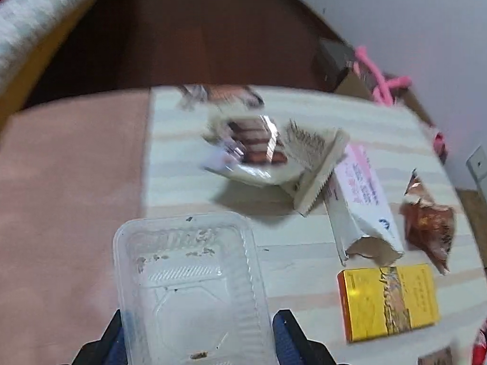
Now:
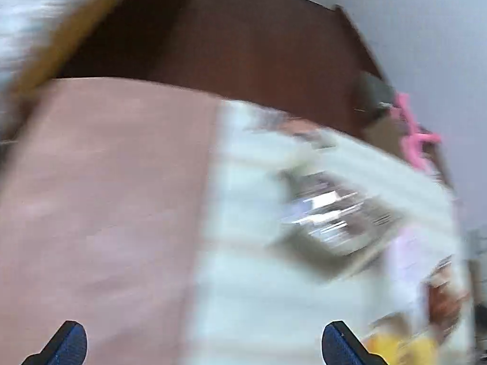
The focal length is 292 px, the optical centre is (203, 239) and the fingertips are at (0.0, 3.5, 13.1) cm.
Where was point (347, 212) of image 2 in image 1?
[267, 144]
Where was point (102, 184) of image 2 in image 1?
[51, 191]
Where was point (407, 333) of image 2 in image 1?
[385, 262]
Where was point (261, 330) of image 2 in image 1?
[217, 283]
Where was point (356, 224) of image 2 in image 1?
[281, 152]
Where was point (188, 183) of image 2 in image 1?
[127, 168]
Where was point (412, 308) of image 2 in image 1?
[380, 231]
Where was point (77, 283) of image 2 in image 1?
[41, 278]
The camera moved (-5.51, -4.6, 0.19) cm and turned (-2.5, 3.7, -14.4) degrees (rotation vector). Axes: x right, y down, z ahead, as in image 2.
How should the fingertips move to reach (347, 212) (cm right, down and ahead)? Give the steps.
Match in image 1: (267, 144)
Lens distortion: too large to triangulate
Depth by eye ≈ 20.6 cm
Right of the camera ≈ 11.2 cm
Down from the camera ≈ -2.1 cm
Offset = (right, down, depth) - fingertips = (11.2, -2.1, 20.6) - (0.0, 3.5, 13.1) = (11.2, -5.6, 7.5) cm
Between the fingers? no
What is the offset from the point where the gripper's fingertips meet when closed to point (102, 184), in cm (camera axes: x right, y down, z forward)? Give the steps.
Match in image 1: (51, 191)
Lens distortion: too large to triangulate
Depth by eye ≈ 23.3 cm
Right of the camera ≈ -8.5 cm
Down from the camera ≈ -4.7 cm
Offset = (right, down, depth) - fingertips = (-8.5, -4.7, 23.3) - (0.0, 3.5, 13.1) = (-8.5, -8.2, 10.2) cm
Between the fingers? no
